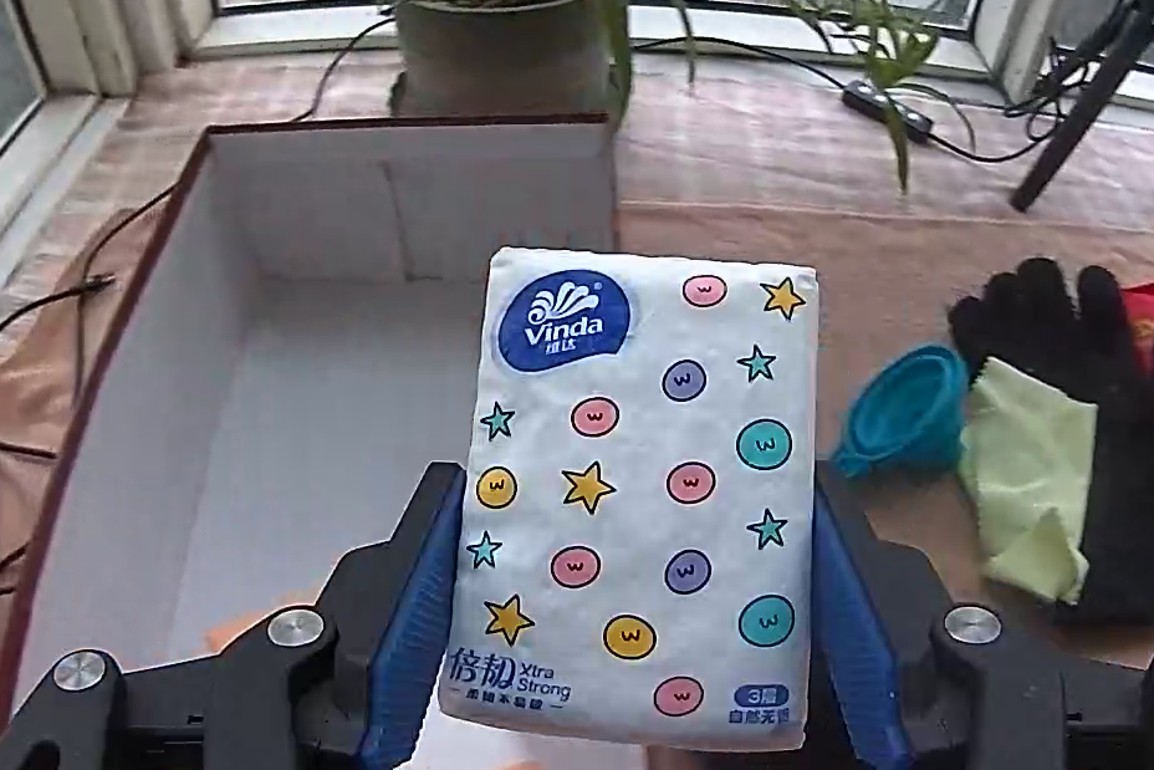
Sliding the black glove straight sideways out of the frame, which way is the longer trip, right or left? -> left
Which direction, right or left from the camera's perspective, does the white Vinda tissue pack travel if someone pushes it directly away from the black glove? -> left
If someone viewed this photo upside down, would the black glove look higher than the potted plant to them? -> yes
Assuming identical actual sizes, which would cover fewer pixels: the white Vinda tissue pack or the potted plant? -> the potted plant
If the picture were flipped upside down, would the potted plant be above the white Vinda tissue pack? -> no
